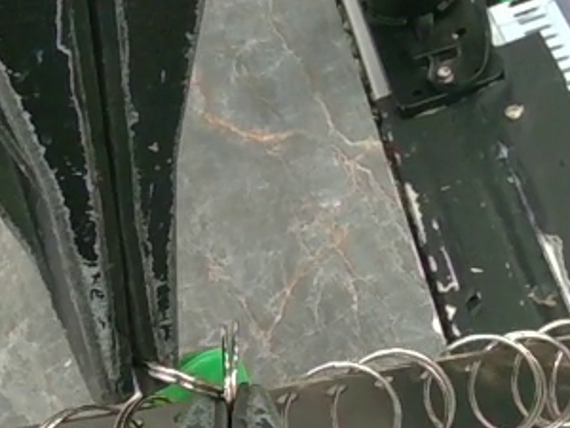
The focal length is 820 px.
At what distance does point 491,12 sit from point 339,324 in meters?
0.252

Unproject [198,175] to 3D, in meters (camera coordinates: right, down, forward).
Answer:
(-0.060, -0.025, 0.568)

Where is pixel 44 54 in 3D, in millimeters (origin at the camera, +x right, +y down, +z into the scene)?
(-30, -19, 101)

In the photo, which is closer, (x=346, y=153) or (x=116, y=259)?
(x=116, y=259)

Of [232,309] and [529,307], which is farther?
[232,309]

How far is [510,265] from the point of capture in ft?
1.487

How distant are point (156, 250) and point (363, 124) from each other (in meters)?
0.440

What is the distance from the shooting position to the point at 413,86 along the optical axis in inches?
21.46

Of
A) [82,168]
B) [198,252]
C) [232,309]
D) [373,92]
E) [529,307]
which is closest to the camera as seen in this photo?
[82,168]

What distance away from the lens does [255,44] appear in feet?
2.082

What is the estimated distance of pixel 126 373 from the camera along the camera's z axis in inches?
4.94

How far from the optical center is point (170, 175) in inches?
4.60

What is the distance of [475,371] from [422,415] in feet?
0.042

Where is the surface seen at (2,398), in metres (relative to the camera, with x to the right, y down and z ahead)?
(-0.178, 0.116, 0.500)

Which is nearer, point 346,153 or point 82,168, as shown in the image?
point 82,168

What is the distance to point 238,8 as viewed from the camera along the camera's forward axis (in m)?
0.666

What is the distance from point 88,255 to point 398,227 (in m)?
0.389

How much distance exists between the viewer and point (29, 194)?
0.136m

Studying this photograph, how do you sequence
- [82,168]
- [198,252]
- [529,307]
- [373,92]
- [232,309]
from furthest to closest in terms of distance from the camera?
[373,92], [198,252], [232,309], [529,307], [82,168]

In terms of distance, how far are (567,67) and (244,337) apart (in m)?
0.259

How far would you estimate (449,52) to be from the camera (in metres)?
0.546

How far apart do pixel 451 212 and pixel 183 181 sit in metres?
0.187

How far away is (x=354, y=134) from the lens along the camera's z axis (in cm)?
54.7
